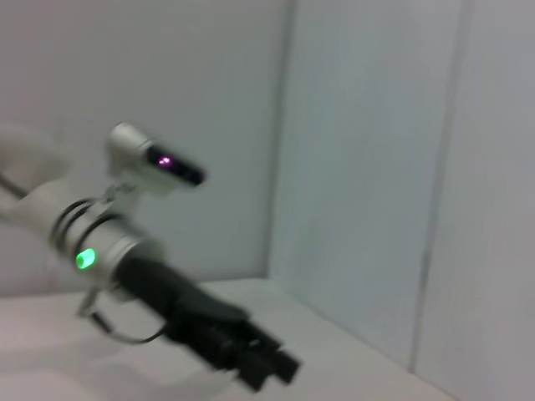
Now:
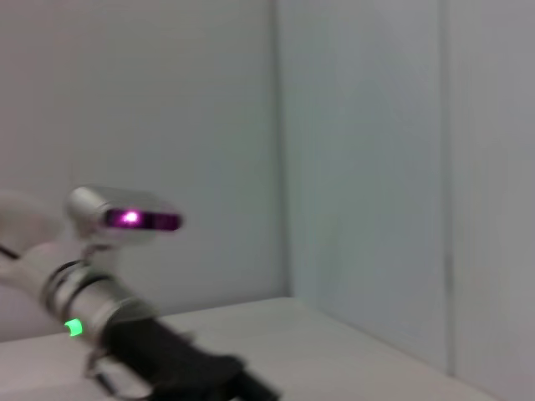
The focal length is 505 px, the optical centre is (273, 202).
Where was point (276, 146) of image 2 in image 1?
[273, 125]
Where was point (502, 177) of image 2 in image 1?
[497, 183]
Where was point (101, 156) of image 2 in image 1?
[93, 118]
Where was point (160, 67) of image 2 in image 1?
[162, 31]
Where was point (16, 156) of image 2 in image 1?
[5, 110]
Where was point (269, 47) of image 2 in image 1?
[276, 22]
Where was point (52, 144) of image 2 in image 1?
[43, 100]
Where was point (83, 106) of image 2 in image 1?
[78, 65]
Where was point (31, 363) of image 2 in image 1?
[4, 322]
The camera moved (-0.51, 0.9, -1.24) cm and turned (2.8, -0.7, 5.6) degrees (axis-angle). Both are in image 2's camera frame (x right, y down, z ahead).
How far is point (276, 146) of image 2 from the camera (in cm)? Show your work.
Match in image 1: (273, 125)
Lens distortion: small
Without the rotation = (273, 125) rotated by (-2.8, 0.7, -5.6) degrees = (273, 150)
Parallax in y = 150 - 146 = 4 px, too small to triangulate
Estimated depth: about 93.5 cm
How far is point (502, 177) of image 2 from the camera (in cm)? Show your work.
Match in image 1: (497, 183)
Lens distortion: small
Without the rotation = (497, 183) rotated by (-2.8, 0.7, -5.6) degrees = (502, 185)
Parallax in y = 185 - 177 = 8 px, too small to triangulate
Estimated depth: about 53.1 cm
